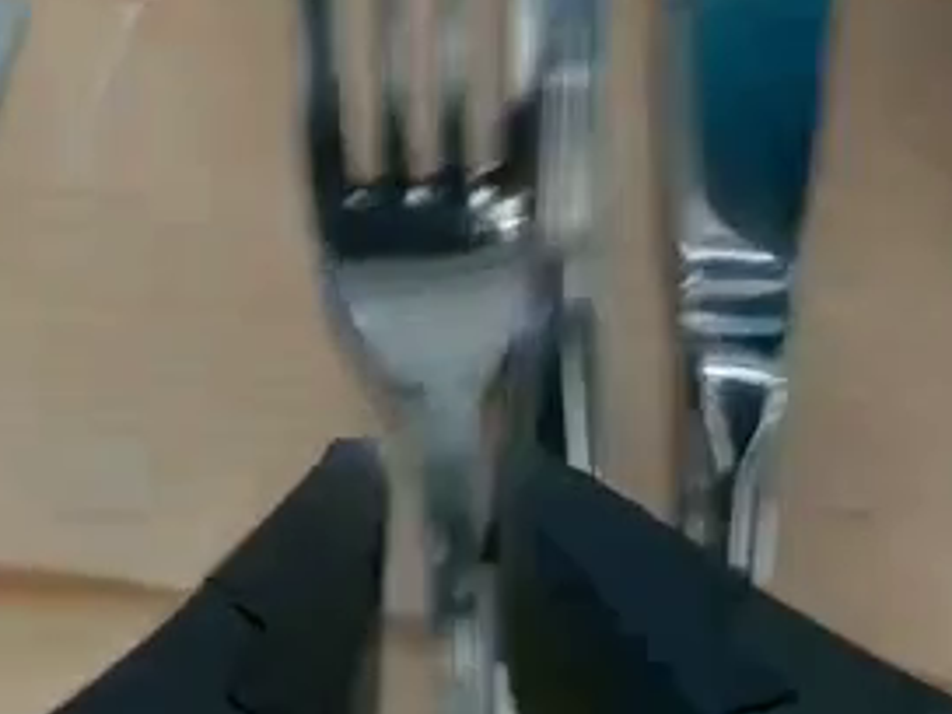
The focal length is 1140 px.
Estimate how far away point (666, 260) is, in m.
0.132
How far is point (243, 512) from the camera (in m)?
0.137
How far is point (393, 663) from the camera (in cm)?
13.3
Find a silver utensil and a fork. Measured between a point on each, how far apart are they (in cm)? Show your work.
Silver utensil: at (775, 1), depth ≈ 12.7 cm
Fork: at (442, 264), depth ≈ 13.1 cm
Difference across the image ≈ 4.7 cm
Depth difference = 13.1 - 12.7 = 0.4 cm
Straight-line distance = √(difference across the image² + depth difference²) = √(4.7² + 0.4²) = 4.7 cm
